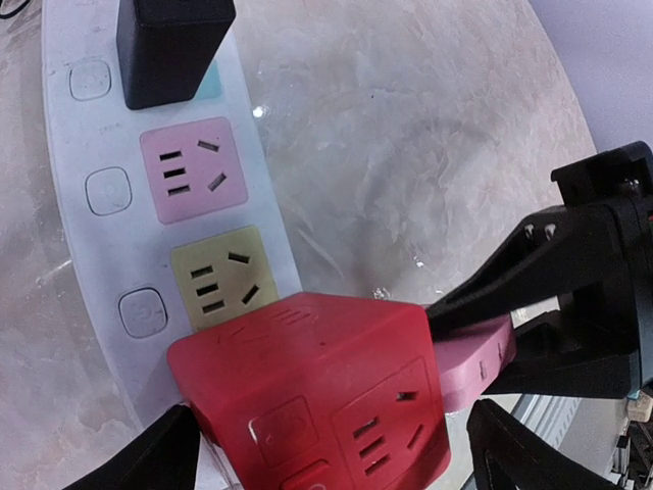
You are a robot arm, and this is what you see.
is the socket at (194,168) on the right or left of the robot hand in this shot?
Answer:
left
Across the image, toward the red cube adapter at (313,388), which way does the socket need to go? Left or right?
Answer:
right
After the gripper moves 30 mm in its pointing direction, are the fingertips short of the point level with the socket?
Answer:
yes
With the socket as the destination, does the red cube adapter travel closer to the camera or farther from the camera?
Answer:
farther
Which vertical image direction gets the gripper out of the way of the red cube adapter?
Answer:
down
